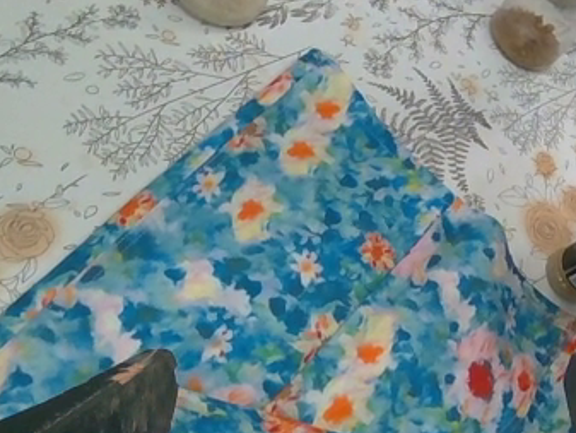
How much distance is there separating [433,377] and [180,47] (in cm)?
24.6

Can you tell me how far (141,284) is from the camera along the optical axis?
13.26 inches

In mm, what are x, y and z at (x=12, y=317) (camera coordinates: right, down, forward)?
(-122, 46, 314)

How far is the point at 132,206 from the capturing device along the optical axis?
1.172 ft

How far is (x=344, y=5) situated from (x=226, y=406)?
0.988 feet

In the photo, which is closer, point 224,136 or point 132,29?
point 224,136

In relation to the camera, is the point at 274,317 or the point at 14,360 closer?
the point at 14,360

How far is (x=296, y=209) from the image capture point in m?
0.387

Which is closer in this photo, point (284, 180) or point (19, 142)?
point (19, 142)

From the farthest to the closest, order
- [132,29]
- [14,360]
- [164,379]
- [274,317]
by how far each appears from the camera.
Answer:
[132,29]
[274,317]
[14,360]
[164,379]

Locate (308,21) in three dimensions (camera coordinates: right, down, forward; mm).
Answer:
(15, -130, 468)

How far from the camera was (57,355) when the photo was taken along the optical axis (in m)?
0.313

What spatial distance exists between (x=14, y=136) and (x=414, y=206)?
22.8 centimetres

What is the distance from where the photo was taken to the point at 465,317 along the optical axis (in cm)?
38.4

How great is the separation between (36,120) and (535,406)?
325mm

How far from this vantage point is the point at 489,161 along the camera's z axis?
468mm

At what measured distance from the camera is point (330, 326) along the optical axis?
1.182 feet

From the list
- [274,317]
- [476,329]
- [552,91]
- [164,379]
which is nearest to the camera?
[164,379]

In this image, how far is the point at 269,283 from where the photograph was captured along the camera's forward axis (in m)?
0.363

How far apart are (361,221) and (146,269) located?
130 millimetres

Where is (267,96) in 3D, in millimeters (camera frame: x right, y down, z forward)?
(-11, -70, 415)

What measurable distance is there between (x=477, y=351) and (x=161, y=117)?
0.225m

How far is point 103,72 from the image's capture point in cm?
40.0
